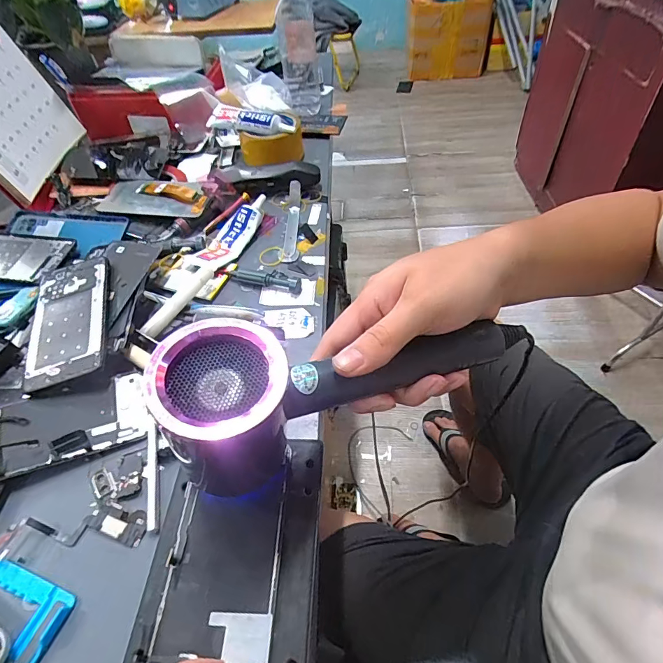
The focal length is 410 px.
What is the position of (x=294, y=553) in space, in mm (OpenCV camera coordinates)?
(-25, 149, 276)

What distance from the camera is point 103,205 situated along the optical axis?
0.562 m

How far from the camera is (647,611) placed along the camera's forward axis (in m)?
0.253

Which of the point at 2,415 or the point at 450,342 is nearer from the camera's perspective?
the point at 450,342

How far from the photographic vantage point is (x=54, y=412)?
1.177ft

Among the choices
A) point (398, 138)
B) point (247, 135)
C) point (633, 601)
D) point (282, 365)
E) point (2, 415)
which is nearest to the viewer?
point (282, 365)

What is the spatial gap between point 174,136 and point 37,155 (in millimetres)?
186

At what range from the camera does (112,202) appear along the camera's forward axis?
56.0cm

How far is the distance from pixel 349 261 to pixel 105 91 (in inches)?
39.92

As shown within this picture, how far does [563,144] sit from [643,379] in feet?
2.694

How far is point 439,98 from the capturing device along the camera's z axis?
236.4 centimetres

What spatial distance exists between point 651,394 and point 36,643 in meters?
1.346

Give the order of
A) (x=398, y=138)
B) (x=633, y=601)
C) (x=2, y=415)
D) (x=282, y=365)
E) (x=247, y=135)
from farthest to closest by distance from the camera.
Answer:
(x=398, y=138) → (x=247, y=135) → (x=2, y=415) → (x=633, y=601) → (x=282, y=365)

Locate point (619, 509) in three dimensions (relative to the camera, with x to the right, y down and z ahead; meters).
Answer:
(0.235, 0.145, 0.336)

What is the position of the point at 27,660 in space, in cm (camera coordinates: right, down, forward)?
(-18.7, 20.2, 25.4)

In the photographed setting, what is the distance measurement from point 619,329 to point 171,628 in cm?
132.9

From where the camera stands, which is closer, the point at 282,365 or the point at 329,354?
the point at 282,365

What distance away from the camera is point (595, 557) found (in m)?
0.331

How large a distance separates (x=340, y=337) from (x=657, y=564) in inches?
9.70

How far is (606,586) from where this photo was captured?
303mm

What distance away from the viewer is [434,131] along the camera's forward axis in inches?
84.78

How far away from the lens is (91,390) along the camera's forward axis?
374mm

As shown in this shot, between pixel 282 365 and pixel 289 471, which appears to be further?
pixel 289 471
